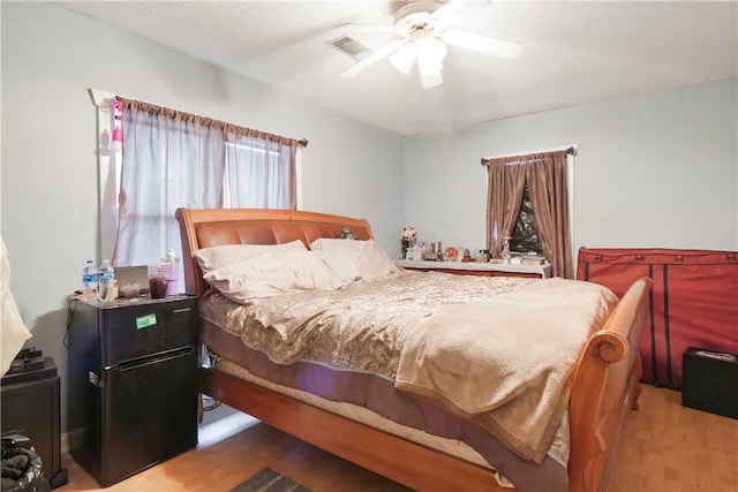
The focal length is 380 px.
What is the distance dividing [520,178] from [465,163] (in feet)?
2.28

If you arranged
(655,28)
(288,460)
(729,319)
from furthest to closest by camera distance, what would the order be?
(729,319) > (655,28) > (288,460)

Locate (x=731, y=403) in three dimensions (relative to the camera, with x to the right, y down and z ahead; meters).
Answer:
(2.33, 1.01, 2.44)

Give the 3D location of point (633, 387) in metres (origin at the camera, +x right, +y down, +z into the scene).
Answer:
(1.63, 0.87, 2.35)

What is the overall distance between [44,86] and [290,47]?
55.6 inches

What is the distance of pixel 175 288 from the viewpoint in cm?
225

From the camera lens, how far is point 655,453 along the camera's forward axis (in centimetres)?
202

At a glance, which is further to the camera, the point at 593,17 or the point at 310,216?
the point at 310,216

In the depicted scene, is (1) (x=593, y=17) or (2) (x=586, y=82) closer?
(1) (x=593, y=17)

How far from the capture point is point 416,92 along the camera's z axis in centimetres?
342

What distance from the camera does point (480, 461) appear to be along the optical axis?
4.17ft

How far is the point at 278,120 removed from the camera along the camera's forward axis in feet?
11.0

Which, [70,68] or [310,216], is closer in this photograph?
[70,68]

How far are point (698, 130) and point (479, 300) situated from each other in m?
2.88

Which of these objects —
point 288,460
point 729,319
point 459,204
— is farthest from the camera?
point 459,204

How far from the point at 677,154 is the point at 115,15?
4.35m

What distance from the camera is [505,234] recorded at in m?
4.12

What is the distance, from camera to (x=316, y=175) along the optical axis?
3721mm

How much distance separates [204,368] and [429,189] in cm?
338

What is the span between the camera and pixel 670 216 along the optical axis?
3377mm

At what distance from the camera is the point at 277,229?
2.96m

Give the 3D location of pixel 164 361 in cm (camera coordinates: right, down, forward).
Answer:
(-105, 59, 196)

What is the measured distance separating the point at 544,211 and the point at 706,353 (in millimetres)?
1753
